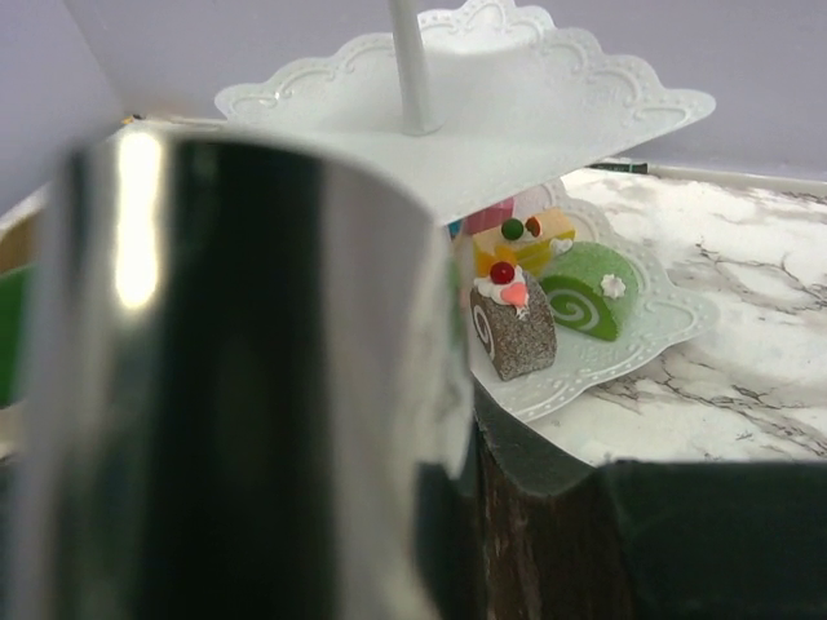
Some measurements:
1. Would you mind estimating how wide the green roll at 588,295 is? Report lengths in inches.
2.2
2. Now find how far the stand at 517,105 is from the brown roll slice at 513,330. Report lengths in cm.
11.8
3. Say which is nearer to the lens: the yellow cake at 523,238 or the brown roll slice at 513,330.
brown roll slice
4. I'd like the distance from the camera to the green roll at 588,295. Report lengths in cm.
29.2
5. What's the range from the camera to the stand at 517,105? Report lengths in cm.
25.9
